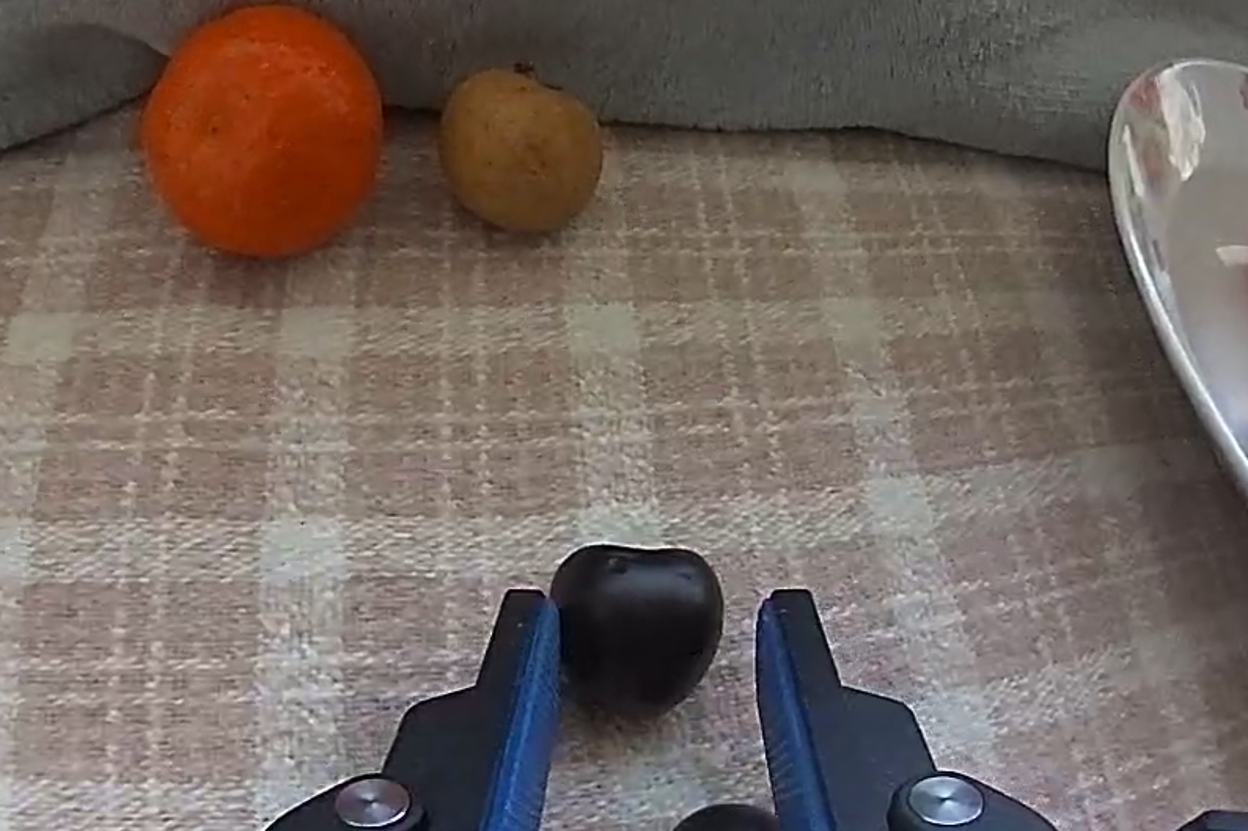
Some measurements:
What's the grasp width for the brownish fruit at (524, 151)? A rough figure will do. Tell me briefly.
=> The brownish fruit at (524, 151) measures 1 inch across.
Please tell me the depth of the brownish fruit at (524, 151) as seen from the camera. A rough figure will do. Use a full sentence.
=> The z-distance from the camera to the brownish fruit at (524, 151) is 6 inches.
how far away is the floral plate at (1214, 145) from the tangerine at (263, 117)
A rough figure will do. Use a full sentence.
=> The estimated distance from the floral plate at (1214, 145) to the tangerine at (263, 117) is 9 inches.
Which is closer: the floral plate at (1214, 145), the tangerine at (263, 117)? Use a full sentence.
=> Of the floral plate at (1214, 145) and the tangerine at (263, 117), the camera is closer to the tangerine.
